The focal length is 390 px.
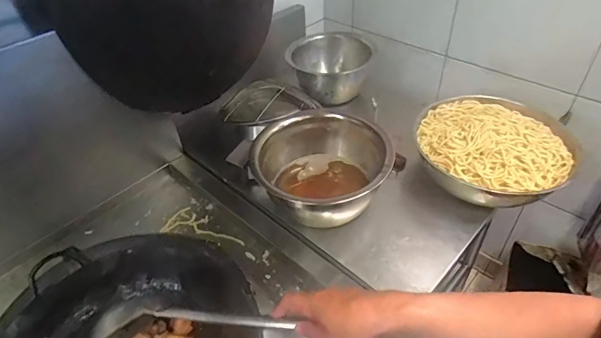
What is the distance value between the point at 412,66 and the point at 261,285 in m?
0.917

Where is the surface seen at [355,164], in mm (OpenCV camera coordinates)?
(140, -10, 989)

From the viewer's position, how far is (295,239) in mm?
907

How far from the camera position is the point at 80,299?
2.492 feet

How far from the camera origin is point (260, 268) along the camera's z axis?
3.001 ft

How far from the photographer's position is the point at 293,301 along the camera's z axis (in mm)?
511

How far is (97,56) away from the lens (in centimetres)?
92.3

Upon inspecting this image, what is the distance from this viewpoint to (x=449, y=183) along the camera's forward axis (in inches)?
34.15

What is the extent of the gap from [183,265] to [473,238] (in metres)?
0.629

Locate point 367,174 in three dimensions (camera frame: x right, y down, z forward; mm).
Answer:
(171, 14, 994)

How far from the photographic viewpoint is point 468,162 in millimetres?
866

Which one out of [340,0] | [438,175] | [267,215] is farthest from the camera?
[340,0]

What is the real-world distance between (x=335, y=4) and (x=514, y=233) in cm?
106.4

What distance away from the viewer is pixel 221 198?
1.019 meters

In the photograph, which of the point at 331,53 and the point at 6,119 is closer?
the point at 6,119

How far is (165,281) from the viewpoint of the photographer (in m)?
0.777

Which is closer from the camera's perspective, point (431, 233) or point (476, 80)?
point (431, 233)

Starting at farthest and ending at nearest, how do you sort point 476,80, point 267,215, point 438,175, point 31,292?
1. point 476,80
2. point 267,215
3. point 438,175
4. point 31,292

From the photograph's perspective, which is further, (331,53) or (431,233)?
(331,53)

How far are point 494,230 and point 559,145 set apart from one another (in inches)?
24.95

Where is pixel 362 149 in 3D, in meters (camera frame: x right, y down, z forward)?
(0.151, -0.049, 0.960)

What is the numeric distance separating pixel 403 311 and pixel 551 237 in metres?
1.194

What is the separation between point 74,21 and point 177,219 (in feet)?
1.689
